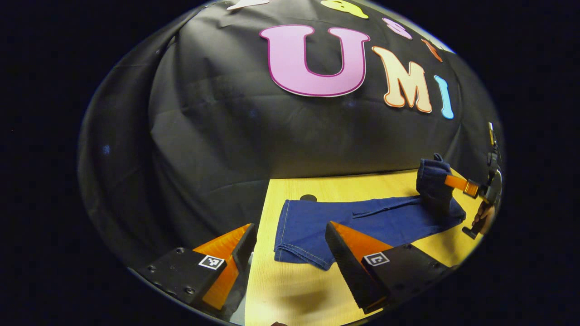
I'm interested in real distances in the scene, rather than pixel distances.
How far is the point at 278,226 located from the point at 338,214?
0.610 feet

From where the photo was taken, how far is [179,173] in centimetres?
48.2

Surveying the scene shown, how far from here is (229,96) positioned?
37.4cm

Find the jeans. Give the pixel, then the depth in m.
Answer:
(362, 222), 0.371 m

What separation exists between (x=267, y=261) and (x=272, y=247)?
0.165ft

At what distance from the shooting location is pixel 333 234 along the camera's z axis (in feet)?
0.39

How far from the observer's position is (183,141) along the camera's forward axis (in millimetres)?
429

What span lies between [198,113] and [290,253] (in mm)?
553

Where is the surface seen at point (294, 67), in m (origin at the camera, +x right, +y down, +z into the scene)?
(0.013, -0.318, 0.323)

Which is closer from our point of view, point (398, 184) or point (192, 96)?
point (192, 96)

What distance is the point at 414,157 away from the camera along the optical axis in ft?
1.62

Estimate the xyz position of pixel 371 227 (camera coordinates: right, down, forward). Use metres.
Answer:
(0.243, 0.208, 0.345)

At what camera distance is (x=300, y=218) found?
0.41m

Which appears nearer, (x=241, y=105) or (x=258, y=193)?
(x=241, y=105)

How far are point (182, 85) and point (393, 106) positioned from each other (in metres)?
0.74

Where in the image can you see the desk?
(294, 290)

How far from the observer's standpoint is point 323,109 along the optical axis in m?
0.40

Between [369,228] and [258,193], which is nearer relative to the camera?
[369,228]

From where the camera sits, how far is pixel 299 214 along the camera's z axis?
1.387ft
